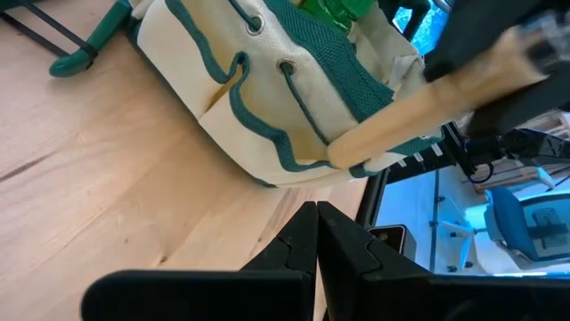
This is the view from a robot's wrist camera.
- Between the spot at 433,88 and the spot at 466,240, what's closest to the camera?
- The spot at 433,88.
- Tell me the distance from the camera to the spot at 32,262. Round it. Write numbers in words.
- Five inches.
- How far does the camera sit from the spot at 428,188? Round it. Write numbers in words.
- One hundred five inches.
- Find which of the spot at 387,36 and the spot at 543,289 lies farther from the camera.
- The spot at 387,36.
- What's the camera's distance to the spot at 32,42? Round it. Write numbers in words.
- Seven inches.
